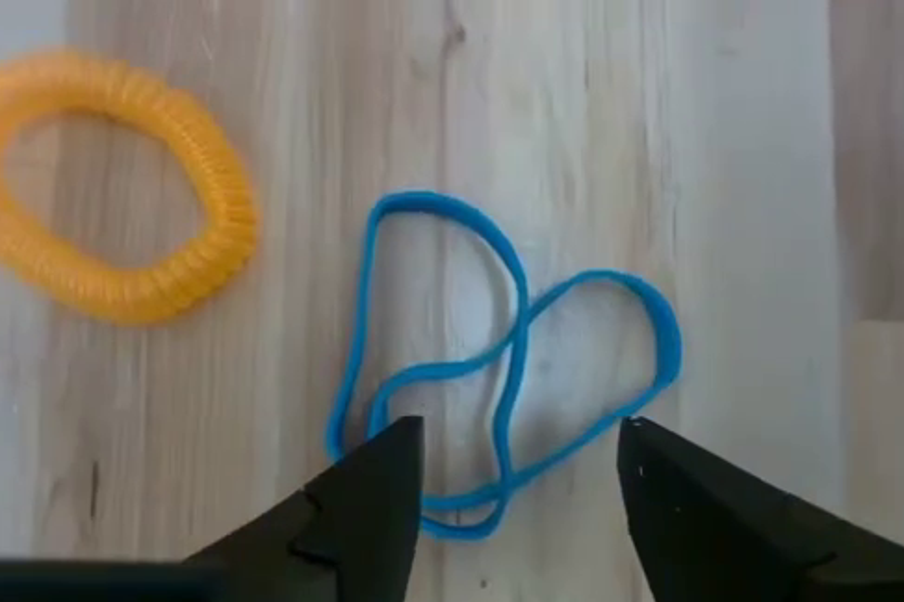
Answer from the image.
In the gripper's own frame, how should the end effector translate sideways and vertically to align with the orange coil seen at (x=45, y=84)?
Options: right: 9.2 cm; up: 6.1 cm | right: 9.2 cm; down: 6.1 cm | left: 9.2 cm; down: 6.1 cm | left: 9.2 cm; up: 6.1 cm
left: 9.2 cm; up: 6.1 cm
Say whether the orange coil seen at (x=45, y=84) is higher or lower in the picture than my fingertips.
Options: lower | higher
higher
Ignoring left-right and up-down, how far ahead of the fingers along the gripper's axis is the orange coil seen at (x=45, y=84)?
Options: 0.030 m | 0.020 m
0.030 m
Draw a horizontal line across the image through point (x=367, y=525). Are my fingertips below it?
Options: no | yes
no
